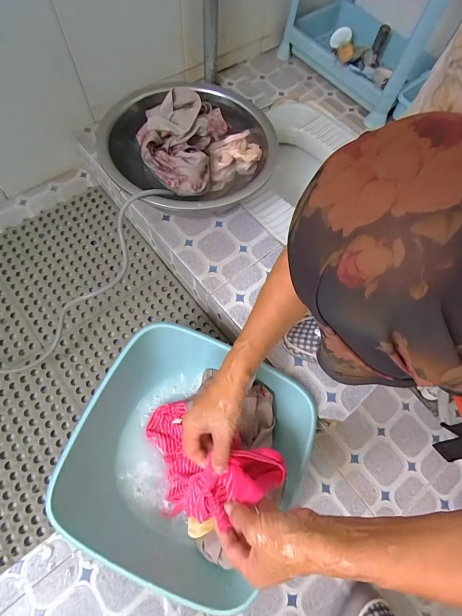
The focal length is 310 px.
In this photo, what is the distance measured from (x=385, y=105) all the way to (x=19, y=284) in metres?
0.93

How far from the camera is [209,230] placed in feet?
2.06

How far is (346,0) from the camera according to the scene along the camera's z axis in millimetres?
861

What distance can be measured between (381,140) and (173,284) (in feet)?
1.87

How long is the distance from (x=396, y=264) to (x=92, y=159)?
741mm

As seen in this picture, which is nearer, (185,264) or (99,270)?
(185,264)

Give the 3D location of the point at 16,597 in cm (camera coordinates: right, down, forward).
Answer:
(-32.1, 43.5, 47.0)

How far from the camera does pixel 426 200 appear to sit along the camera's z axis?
0.13m

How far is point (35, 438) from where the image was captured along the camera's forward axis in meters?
0.55

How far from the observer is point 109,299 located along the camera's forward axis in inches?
26.11

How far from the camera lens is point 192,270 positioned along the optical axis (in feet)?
1.91

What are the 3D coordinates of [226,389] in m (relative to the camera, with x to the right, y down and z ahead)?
(-0.005, 0.098, 0.376)

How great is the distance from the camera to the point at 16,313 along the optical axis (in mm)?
638

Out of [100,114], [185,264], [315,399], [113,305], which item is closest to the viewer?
[315,399]

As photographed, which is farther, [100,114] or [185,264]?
[100,114]

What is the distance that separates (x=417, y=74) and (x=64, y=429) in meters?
1.08

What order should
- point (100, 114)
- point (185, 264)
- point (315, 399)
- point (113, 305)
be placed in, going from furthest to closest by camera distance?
point (100, 114)
point (113, 305)
point (185, 264)
point (315, 399)

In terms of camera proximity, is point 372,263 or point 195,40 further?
point 195,40

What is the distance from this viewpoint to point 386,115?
767 mm

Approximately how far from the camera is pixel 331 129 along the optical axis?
2.571ft

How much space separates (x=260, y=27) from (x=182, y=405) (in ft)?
3.15

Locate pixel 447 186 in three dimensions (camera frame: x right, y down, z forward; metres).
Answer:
(0.087, -0.049, 0.126)

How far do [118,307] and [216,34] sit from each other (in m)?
0.67
